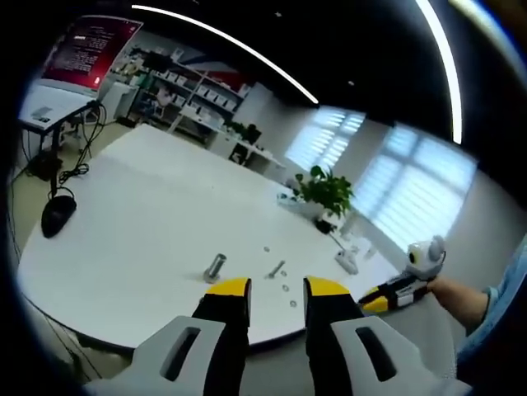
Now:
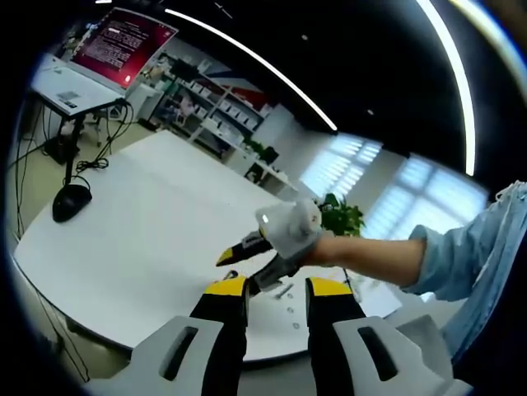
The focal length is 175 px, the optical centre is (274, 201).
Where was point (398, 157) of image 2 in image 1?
[383, 127]
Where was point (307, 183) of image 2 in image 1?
[292, 158]
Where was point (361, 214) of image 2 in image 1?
[349, 185]
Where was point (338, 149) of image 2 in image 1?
[321, 122]
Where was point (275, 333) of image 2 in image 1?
[272, 313]
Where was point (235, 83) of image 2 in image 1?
[211, 67]
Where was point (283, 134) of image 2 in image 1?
[264, 112]
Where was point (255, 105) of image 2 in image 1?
[233, 86]
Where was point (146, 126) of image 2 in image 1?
[124, 124]
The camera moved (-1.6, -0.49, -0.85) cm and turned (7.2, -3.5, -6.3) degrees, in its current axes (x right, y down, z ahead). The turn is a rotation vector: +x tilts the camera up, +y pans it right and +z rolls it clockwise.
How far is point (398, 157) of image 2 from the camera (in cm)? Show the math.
In image 1: (383, 127)
Lens distortion: too large to triangulate
Depth ~ 278.3 cm
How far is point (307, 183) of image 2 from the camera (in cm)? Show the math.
In image 1: (292, 158)
Lens distortion: small
With the camera's turn undone = (292, 158) rotated by (-7.2, 3.5, 6.3) degrees = (306, 183)
Shift in x = 306 - 307 = -1 px, too small to triangulate
Depth ~ 464.8 cm
